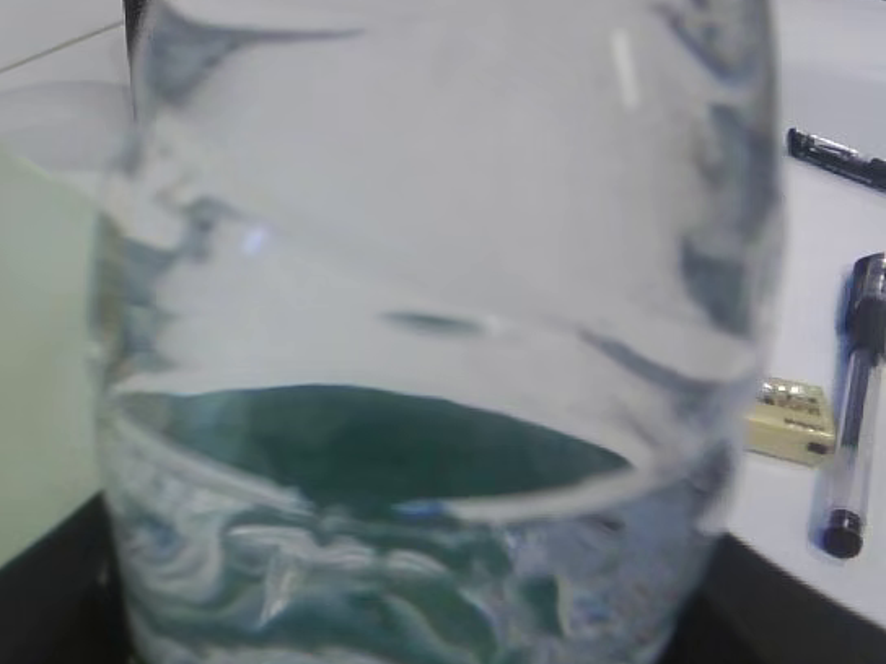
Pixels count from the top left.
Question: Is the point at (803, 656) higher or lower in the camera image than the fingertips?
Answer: lower

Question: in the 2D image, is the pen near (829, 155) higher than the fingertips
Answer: yes

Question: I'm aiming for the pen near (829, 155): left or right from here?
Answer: right

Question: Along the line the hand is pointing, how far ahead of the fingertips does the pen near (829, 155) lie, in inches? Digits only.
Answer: 11.6

